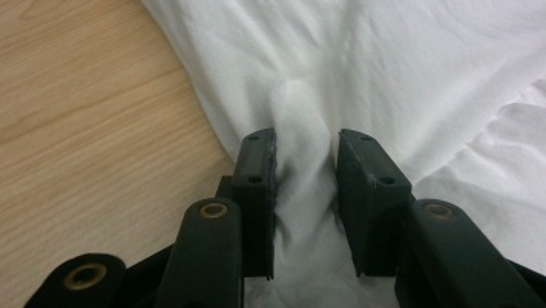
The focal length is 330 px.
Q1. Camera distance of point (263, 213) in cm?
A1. around 7.6 centimetres

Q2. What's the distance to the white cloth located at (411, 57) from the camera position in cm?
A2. around 12.6 centimetres

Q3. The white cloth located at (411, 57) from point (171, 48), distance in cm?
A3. around 9.5 centimetres

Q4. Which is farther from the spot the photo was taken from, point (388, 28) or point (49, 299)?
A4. point (388, 28)

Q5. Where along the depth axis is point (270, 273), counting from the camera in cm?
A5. around 8.3 centimetres

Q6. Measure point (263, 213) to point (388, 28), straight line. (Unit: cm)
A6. around 9.9 centimetres

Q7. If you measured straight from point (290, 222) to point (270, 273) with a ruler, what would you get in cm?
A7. around 1.5 centimetres

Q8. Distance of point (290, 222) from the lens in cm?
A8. around 9.3 centimetres

